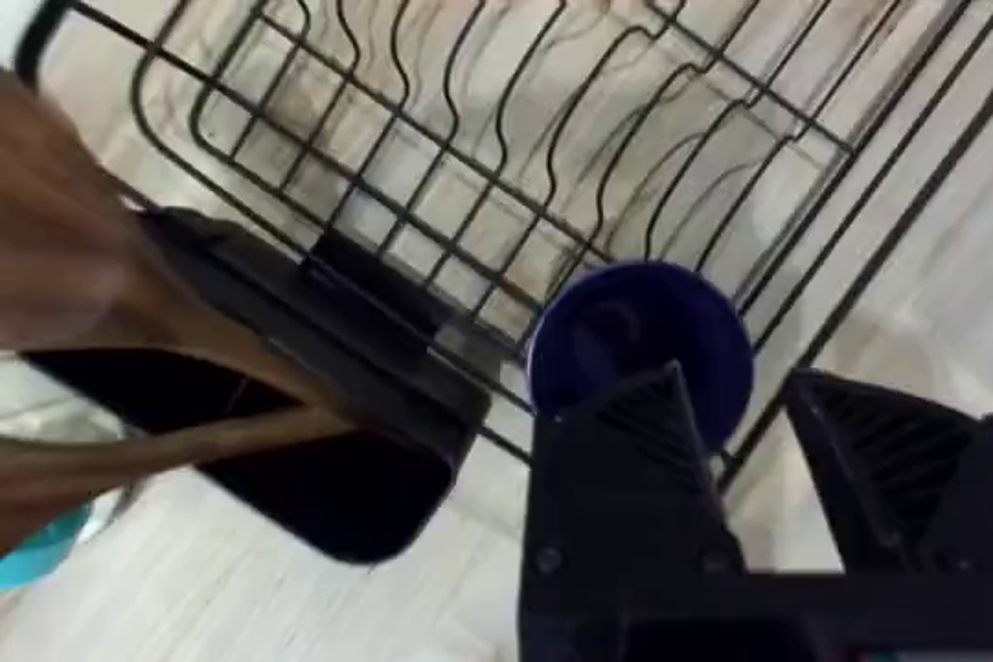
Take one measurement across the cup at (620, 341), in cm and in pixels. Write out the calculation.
Real span ≈ 7.5 cm
Opposite edges: (538, 321), (752, 374)
Apparent span = √((752 − 538)² + (374 − 321)²) = 220 px
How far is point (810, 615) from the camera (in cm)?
10.2
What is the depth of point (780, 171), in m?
0.34
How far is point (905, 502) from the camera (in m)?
0.14
